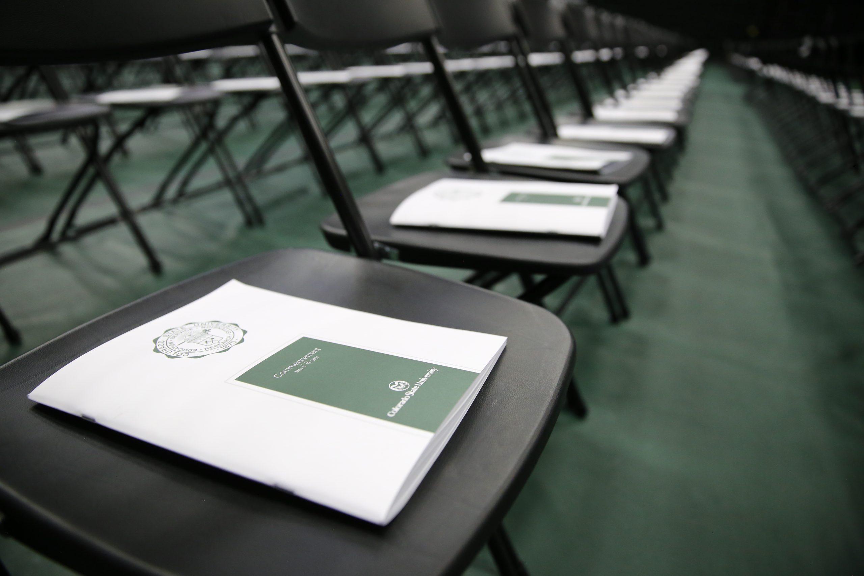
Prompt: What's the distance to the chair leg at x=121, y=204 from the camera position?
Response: 111.8 centimeters

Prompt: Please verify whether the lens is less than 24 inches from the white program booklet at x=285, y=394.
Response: Yes

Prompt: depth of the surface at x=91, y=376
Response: 31.6 centimeters

